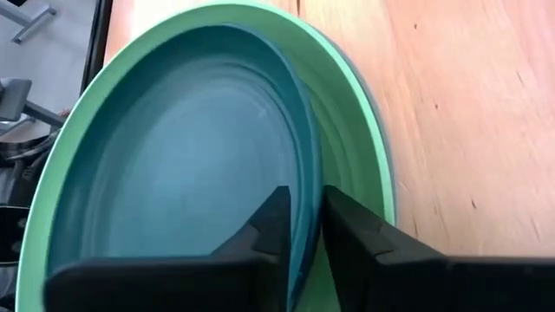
Prompt: Which of the spot at pixel [232, 219] or the spot at pixel [316, 189] is the shorter distance from the camera?
Response: the spot at pixel [316, 189]

Prompt: i need the depth for the spot at pixel [66, 257]
Report lengths in millimetres.
Response: 196 mm

Prompt: For the spot at pixel [375, 87] and the spot at pixel [450, 146], whose distance to the camera is larger?
Response: the spot at pixel [375, 87]

Prompt: Estimate how far the spot at pixel [66, 257] lies from the spot at pixel [256, 44] in the physical scene. Report lengths in millimetres.
Response: 195 mm

